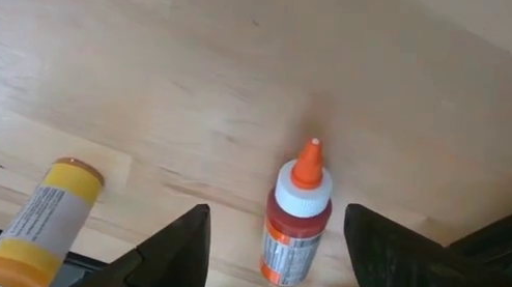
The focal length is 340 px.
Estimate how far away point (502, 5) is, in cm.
10.6
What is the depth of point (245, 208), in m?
0.22
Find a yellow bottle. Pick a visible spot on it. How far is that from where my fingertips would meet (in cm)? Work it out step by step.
Where the fingertips would meet: at (283, 223), depth ≈ 10.9 cm
Yellow bottle: at (34, 227), depth ≈ 18.3 cm
Forward = object depth − fingertip depth = 18.3 − 10.9 = 7.4 cm
Right of the fingertips ≈ -12.9 cm
Down from the fingertips ≈ 1.5 cm
Total distance = √(forward² + right² + down²) = √(7.4² + (-12.9)² + 1.5²) = 14.9 cm
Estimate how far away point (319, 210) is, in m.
0.16
